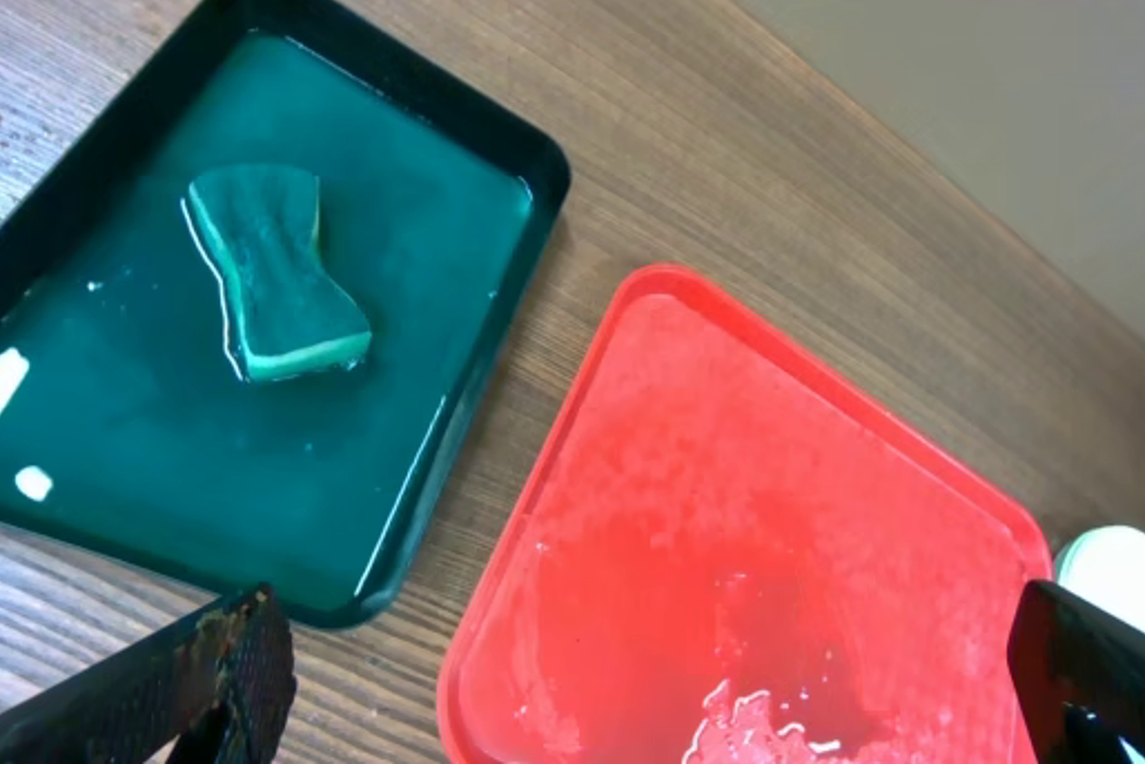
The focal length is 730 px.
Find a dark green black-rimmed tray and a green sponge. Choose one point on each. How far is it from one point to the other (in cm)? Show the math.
Dark green black-rimmed tray: at (237, 484), depth ≈ 30.7 cm
Green sponge: at (297, 326), depth ≈ 30.9 cm
Offset across the image ≈ 7.2 cm
Depth offset = 30.9 − 30.7 = 0.2 cm
Distance = √(offset across the image² + depth offset²) = √(7.2² + 0.2²) = 7.2 cm
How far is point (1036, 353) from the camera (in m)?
0.653
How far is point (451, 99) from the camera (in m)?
0.385
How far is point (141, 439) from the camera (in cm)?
29.4
